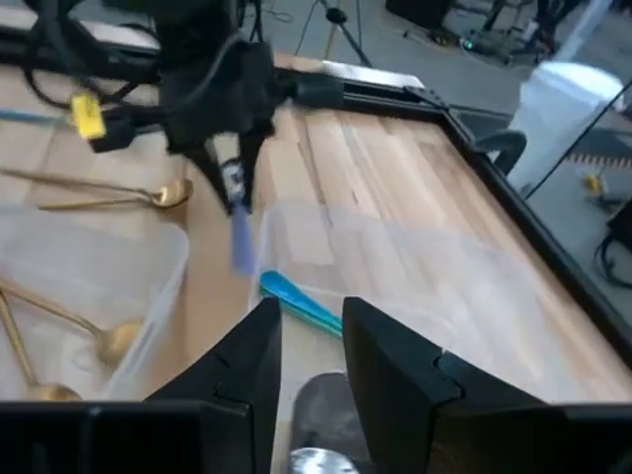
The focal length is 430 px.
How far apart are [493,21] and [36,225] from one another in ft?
17.887

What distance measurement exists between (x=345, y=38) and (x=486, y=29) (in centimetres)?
201.1

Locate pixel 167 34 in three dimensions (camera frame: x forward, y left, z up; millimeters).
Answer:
(260, 94, 128)

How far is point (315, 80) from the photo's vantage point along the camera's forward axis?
0.991 ft

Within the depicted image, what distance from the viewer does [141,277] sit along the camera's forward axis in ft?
1.093

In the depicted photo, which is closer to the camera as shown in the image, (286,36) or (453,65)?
(286,36)

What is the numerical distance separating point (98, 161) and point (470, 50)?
4820mm

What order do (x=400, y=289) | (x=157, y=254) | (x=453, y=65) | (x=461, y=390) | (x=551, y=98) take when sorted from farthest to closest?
(x=453, y=65)
(x=551, y=98)
(x=400, y=289)
(x=157, y=254)
(x=461, y=390)

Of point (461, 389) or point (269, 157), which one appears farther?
point (269, 157)

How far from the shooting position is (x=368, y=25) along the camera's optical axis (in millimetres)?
4192

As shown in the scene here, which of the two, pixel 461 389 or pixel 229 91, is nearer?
pixel 461 389

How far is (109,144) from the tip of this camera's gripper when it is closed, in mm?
235

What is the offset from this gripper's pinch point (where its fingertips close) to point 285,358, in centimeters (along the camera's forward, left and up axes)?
(21.1, 2.5, -7.3)

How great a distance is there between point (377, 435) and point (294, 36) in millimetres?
3509

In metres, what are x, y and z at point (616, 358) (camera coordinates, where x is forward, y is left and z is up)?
(0.434, -0.290, -0.118)

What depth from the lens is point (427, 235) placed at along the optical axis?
494 millimetres

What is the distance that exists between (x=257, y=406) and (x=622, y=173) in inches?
153.75

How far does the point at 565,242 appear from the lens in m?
2.321

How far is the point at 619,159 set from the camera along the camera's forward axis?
3.437 metres

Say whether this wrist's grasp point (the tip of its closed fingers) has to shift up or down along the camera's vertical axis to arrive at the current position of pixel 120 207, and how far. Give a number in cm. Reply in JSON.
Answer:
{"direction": "up", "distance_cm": 4.7}

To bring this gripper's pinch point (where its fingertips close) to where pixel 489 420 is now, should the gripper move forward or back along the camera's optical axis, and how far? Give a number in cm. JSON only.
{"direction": "back", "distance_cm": 6.0}

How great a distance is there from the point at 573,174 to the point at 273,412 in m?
3.445

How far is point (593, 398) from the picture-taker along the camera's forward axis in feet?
1.273

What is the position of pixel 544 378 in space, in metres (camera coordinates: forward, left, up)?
(0.388, -0.200, -0.124)

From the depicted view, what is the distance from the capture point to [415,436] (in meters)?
0.069

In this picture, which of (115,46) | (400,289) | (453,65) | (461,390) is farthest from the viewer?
(453,65)

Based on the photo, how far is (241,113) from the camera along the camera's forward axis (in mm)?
251
